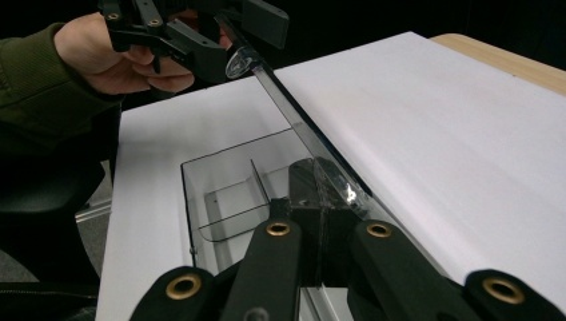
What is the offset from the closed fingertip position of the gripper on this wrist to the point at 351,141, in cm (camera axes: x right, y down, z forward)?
(6.7, -2.8, 20.6)

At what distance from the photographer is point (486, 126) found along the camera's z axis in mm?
307

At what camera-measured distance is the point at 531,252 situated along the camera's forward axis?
0.20 metres

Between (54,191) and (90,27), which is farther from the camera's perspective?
(54,191)

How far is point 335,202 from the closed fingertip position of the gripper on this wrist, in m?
0.04

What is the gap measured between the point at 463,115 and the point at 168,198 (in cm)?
33.4

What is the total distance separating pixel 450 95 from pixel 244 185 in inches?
10.91

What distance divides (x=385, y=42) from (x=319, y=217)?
1.690 feet

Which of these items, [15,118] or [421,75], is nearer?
[15,118]

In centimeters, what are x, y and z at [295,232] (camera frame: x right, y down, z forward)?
(0.3, 1.7, 6.7)

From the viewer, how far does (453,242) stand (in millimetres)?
216

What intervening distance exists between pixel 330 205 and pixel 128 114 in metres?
0.45

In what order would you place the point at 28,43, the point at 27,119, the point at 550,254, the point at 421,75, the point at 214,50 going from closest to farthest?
1. the point at 214,50
2. the point at 550,254
3. the point at 28,43
4. the point at 27,119
5. the point at 421,75

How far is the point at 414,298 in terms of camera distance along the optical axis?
4.8 centimetres

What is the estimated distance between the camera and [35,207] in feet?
0.89

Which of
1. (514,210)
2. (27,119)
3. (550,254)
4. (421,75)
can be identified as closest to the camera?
(550,254)

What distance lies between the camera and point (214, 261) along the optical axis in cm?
23.1

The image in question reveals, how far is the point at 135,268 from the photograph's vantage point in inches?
9.33

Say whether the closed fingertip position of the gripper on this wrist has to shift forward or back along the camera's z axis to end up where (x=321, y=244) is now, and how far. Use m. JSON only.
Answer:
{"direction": "back", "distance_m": 0.038}

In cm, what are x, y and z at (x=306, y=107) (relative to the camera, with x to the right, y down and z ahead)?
(3.1, -6.9, 38.3)

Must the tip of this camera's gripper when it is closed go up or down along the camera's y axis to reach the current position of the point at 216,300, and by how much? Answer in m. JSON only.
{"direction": "down", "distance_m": 0.021}

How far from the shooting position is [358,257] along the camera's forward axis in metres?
0.07

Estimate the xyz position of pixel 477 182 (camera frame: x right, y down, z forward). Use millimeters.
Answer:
(172, 20, 254)

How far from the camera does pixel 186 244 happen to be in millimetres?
248

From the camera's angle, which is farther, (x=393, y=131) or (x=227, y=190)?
(x=393, y=131)

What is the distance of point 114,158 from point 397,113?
13.90 inches

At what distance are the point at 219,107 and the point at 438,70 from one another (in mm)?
316
